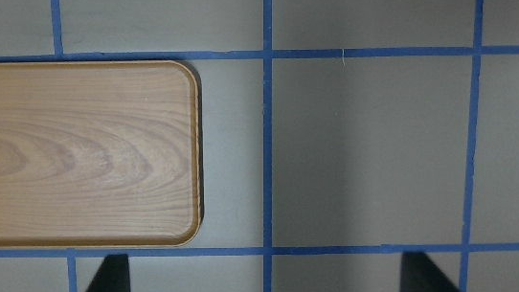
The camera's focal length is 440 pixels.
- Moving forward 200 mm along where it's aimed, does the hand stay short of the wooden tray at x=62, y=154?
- yes
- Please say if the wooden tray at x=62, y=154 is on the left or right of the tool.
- left
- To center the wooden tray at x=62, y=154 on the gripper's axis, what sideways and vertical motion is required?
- 209 mm to the left, 42 mm down
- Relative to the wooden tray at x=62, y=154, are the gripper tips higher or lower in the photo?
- lower
